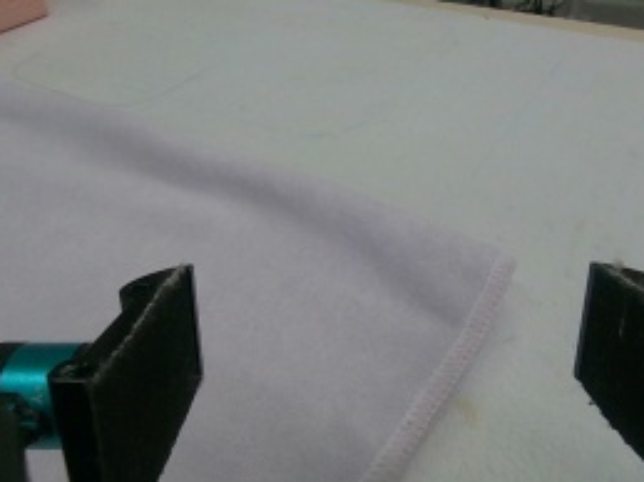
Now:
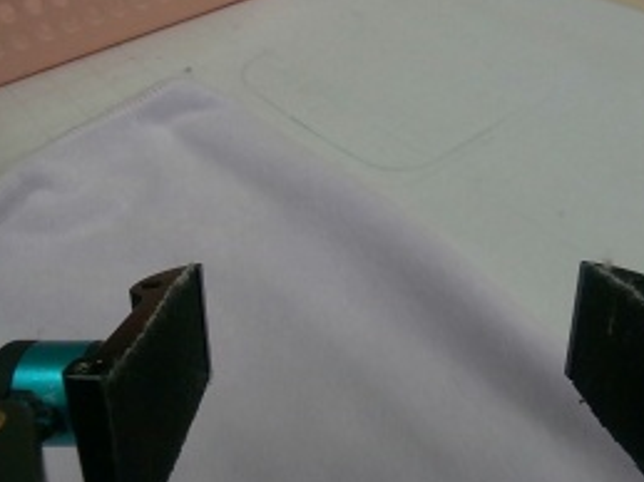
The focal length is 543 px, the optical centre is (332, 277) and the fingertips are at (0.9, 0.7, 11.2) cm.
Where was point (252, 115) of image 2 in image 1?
[19, 90]
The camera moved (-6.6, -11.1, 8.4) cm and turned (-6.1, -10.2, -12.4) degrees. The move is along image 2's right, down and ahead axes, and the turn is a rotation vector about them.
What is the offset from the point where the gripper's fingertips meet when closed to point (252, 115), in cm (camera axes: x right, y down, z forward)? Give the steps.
In image 1: (19, 90)
Lens distortion: small
Corrected for the turn = (19, 90) rotated by (6.1, 10.2, 12.4) degrees = (176, -12)
Shift in y = -12 - 115 = -127 px
Pixels from centre = -12 - 277 = -289 px
Depth = (focal length × move down - pixels from centre × move ahead) / shift = (543 × (-11.1) - (-289) × 8.4) / (-127) = (-6027.3 - (-2427.6)) / (-127) = -3599.7 / (-127) = 28.3 cm
Right of the camera = (x - centre x) × depth / focal length = (252 - 332) × 28.3 / 543 = -4.2 cm
Down from the camera = (y - centre y) × depth / focal length = (115 - 277) × 28.3 / 543 = -8.4 cm
From the fingertips = (right, down, depth) - fingertips = (-4.2, -8.4, 28.3) - (0.9, 0.7, 11.2) = (-5.1, -9.1, 17.1) cm
Between the fingers? no
